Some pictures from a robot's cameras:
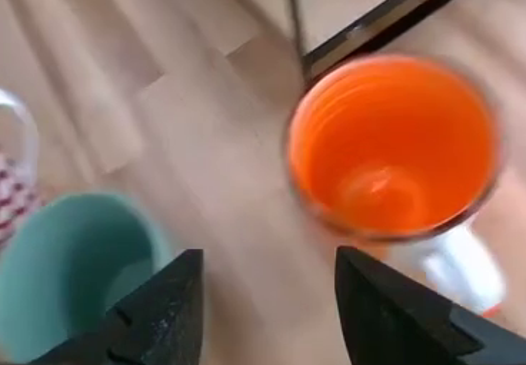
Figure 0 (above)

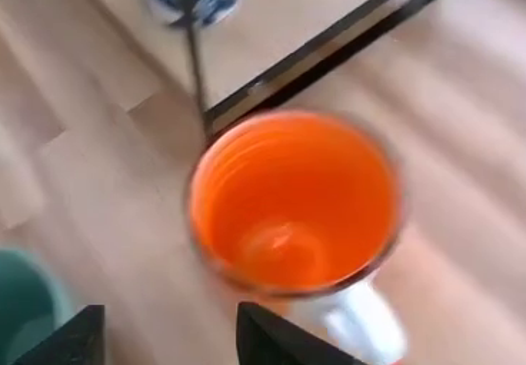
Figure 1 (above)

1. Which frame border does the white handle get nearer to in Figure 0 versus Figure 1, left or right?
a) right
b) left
a)
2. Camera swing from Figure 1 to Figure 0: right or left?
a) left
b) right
a)
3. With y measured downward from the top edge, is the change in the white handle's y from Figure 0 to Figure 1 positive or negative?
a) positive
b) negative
a)
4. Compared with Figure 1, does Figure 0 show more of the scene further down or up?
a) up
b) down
b)
